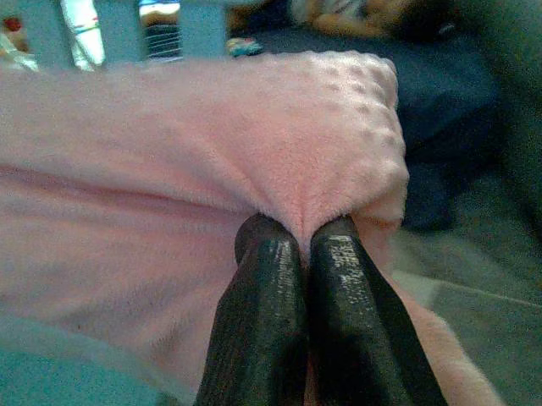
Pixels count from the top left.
Camera-to-pixel (380, 18) range? Tell me briefly.
About 86.8 cm.

Any idea how far pixel (321, 87) is from pixel (163, 239)? Tell me briefly.
approx 9.8 cm

Estimate depth: pixel (472, 156). Tell me briefly.
Roughly 77.2 cm from the viewpoint.

What's the range from the camera to pixel (58, 125)? Answer in a sentence.
I'd say 14.2 cm.

Pixel (44, 216) — depth? Answer in a sentence.
It's 12.6 cm away.

Tell me how far into the scene pixel (520, 188) sits, measured from the camera. Tell me briefly.
73.1 cm, roughly.

Of the two, pixel (163, 239) and pixel (321, 87), which one is farther back? Tell me briefly.
Looks like pixel (321, 87).

Kindly provide the distance between pixel (44, 216) and pixel (380, 18). Tell me briefly.
Roughly 94.8 cm in a straight line.

